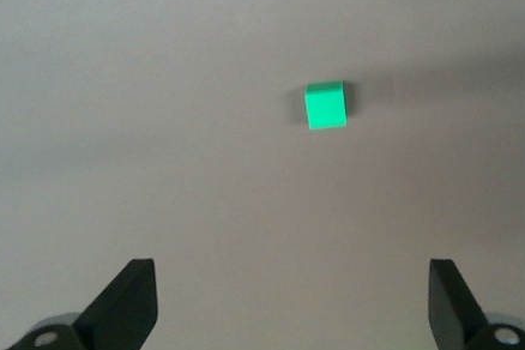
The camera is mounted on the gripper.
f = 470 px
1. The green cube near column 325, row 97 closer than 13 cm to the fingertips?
no
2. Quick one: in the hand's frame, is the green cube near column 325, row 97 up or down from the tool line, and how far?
5.5 cm up
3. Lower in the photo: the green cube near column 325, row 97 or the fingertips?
the fingertips
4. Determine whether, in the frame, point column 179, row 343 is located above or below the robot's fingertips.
below
